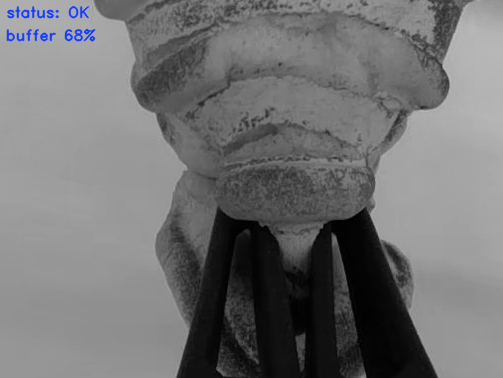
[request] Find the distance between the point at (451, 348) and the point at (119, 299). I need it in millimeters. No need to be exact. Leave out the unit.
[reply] 139
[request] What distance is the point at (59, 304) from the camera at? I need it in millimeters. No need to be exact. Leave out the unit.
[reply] 269
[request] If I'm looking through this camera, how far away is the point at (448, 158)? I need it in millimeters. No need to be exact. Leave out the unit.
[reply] 257
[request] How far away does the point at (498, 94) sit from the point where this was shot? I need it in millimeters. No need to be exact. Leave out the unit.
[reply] 253
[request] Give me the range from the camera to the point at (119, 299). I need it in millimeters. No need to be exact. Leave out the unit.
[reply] 267
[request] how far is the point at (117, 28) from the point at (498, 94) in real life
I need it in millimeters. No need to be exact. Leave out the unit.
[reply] 152
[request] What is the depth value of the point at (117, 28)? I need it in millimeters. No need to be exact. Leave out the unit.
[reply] 255
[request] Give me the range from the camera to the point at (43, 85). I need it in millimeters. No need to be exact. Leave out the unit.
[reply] 259
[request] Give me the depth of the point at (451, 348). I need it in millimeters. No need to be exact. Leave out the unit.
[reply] 265
